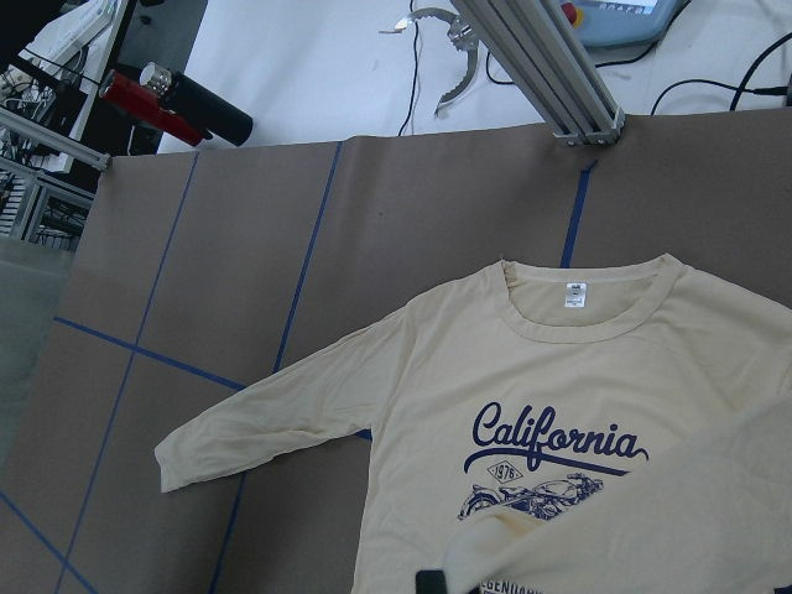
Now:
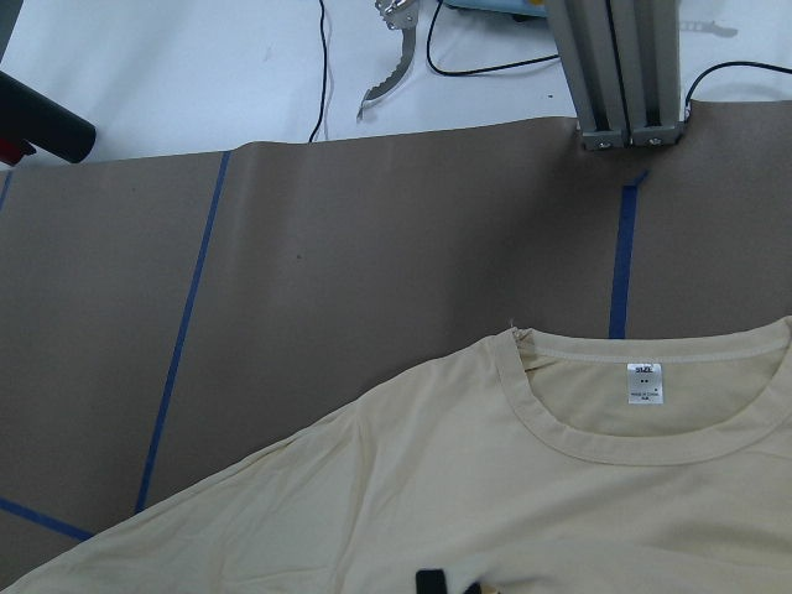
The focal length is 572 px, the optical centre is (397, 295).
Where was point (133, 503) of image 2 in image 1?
[271, 367]
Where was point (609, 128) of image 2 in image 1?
[571, 132]
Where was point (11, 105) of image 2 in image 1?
[199, 105]
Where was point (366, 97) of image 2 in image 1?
[441, 100]
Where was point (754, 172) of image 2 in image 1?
[660, 162]
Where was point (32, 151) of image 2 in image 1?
[210, 137]
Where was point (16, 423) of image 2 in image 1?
[201, 320]
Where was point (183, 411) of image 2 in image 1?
[304, 312]
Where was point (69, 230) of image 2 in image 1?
[236, 194]
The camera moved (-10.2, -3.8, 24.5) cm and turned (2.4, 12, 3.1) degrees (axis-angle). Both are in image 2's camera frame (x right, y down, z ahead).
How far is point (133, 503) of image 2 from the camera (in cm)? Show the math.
In image 1: (271, 367)
Lens distortion: small
Corrected for the turn = (271, 367) rotated by (-2.4, -12, -3.1) degrees = (141, 408)
Disparity in y = 408 - 503 = -95 px
Pixels from centre = 408 - 295 = 113 px
Depth = (focal length * move down - pixels from centre * move ahead) / disparity = (572 * (-3.8) - 113 * 24.5) / (-95) = (-2173.6 - 2768.5) / (-95) = -4942.1 / (-95) = 52.0 cm
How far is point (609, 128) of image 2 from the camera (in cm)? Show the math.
In image 1: (571, 132)
Lens distortion: small
Corrected for the turn = (571, 132) rotated by (-2.4, -12, -3.1) degrees = (437, 158)
Disparity in x = 437 - 609 = -172 px
Pixels from centre = 437 - 397 = 40 px
Depth = (focal length * move right - pixels from centre * move ahead) / disparity = (572 * (-10.2) - 40 * 24.5) / (-172) = (-5834.4 - 980) / (-172) = -6814.4 / (-172) = 39.6 cm
